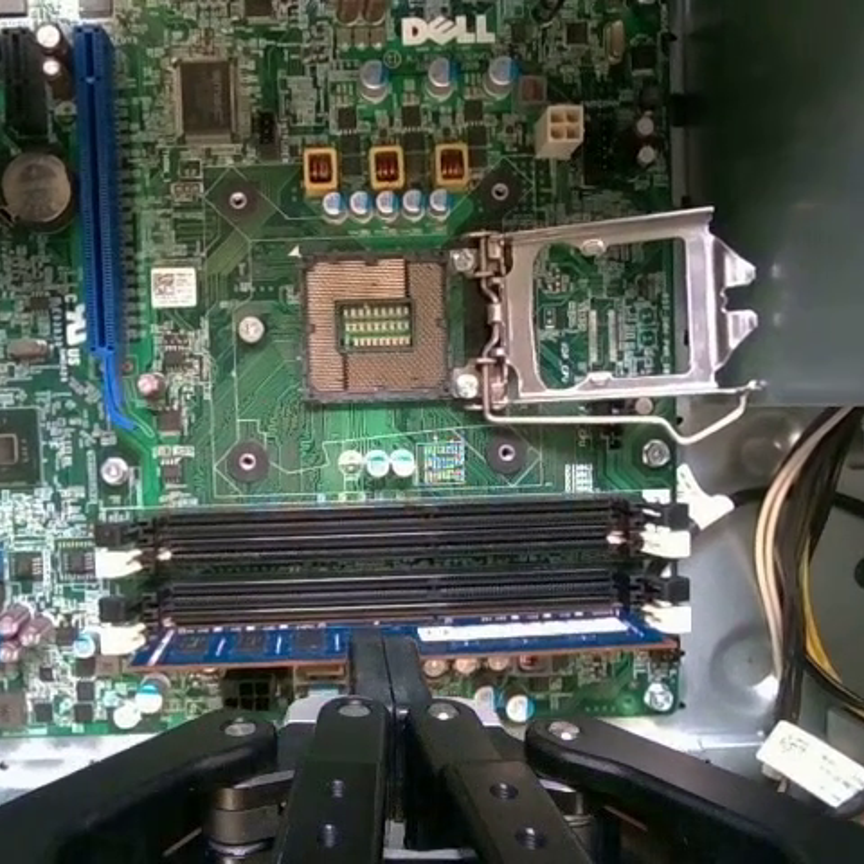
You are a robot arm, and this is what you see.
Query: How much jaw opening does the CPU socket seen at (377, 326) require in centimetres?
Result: 3.9 centimeters
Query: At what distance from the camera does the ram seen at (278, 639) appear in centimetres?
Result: 19.1 centimeters
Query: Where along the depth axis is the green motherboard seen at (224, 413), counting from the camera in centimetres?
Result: 20.7 centimeters
